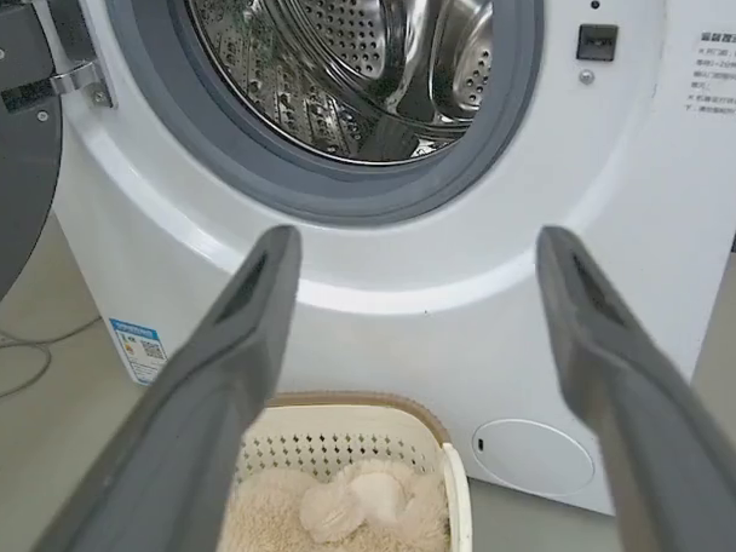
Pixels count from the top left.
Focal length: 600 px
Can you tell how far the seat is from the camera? I can't see the seat here.
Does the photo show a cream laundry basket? yes
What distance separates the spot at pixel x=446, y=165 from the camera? about 42.6 centimetres
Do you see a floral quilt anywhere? no
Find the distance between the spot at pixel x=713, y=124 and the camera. about 32.1 centimetres
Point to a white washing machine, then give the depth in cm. x=663, y=179, 35.4 centimetres
